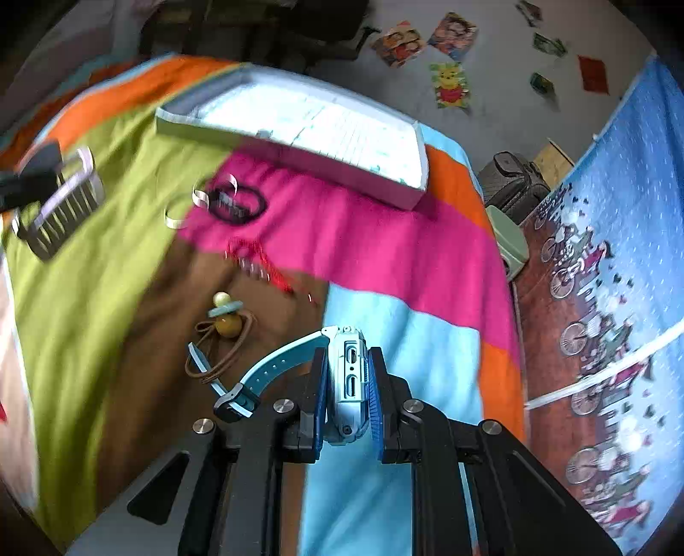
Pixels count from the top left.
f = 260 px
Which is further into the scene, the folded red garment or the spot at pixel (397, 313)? no folded red garment in this image
Compare the spot at pixel (528, 234) with the spot at pixel (305, 72): which one is closer to the camera? the spot at pixel (528, 234)
Say the depth of the spot at pixel (297, 475). 141 mm
Find the blue smartwatch. Give the pixel, then the depth in millimetres. (349, 377), 103 mm
